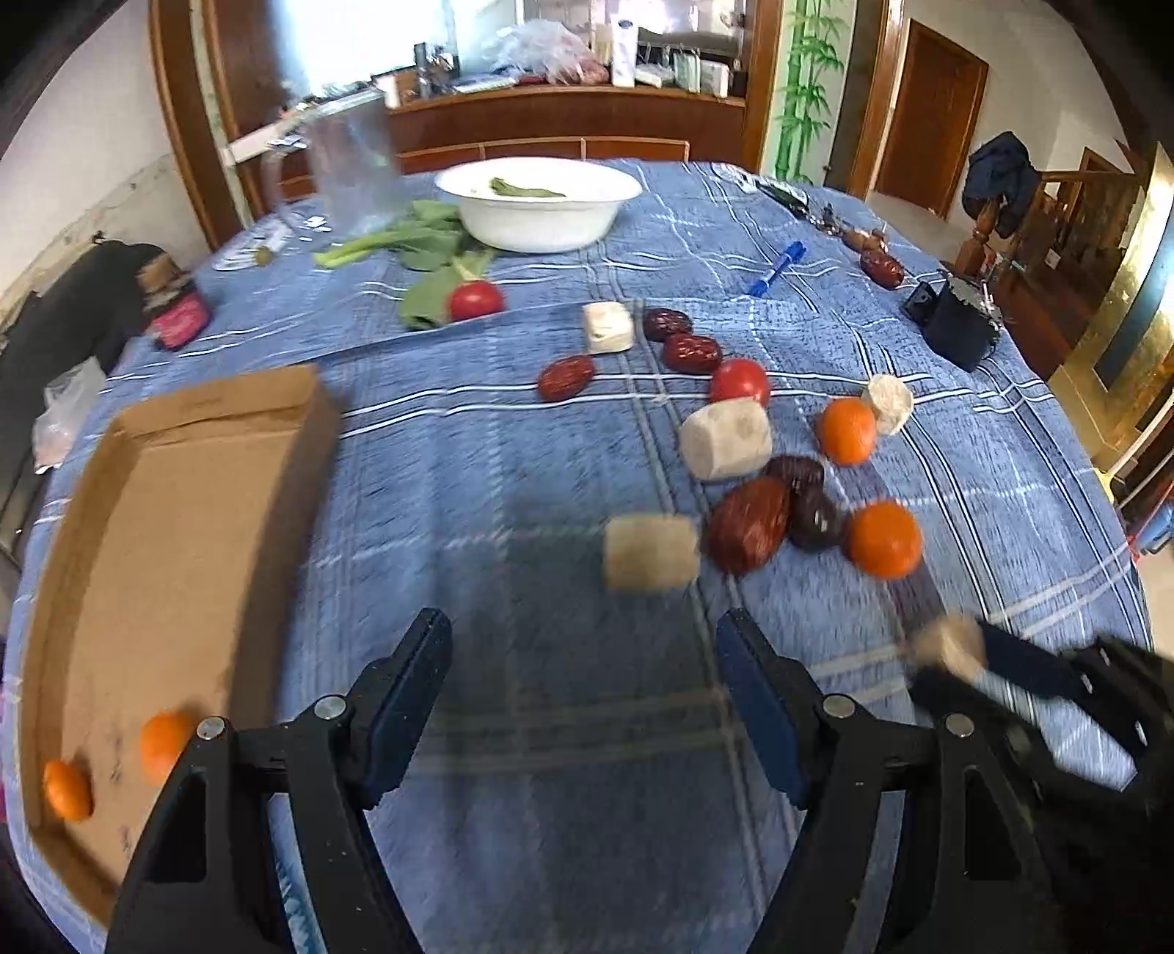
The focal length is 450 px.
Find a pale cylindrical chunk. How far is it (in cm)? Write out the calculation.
Pixel: (727, 439)
Opposite edges: (718, 401), (732, 477)
Apparent size = sqrt((732 - 718)^2 + (477 - 401)^2) = 77 px
Actual size: about 3.1 cm
Depth = focal length * actual size / apparent size = 450 * 3.1 / 77 = 18.1 cm
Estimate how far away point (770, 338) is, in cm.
25.1
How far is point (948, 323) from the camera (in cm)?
23.7
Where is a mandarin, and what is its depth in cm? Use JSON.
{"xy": [845, 428], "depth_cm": 18.0}
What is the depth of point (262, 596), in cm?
13.1
